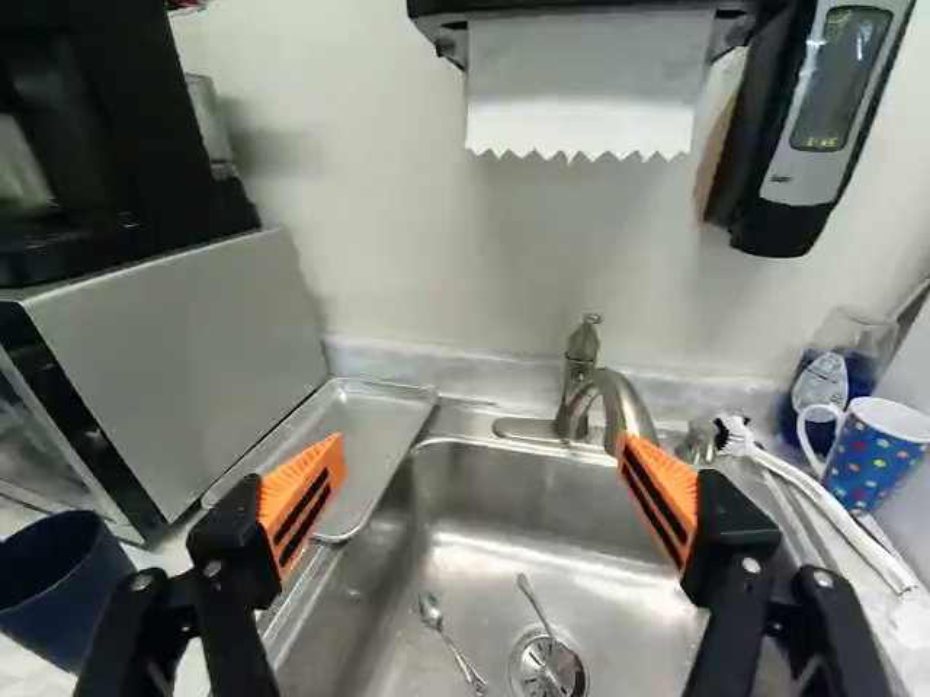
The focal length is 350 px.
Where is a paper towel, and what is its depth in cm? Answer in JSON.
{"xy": [581, 86], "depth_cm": 29.3}
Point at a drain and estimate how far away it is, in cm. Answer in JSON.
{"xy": [550, 662], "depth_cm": 49.5}
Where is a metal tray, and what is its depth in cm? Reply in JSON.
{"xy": [379, 421], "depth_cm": 62.2}
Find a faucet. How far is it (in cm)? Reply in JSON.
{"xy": [581, 385], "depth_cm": 46.7}
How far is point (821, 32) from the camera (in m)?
0.30
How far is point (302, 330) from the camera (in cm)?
60.6
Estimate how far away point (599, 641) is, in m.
0.51
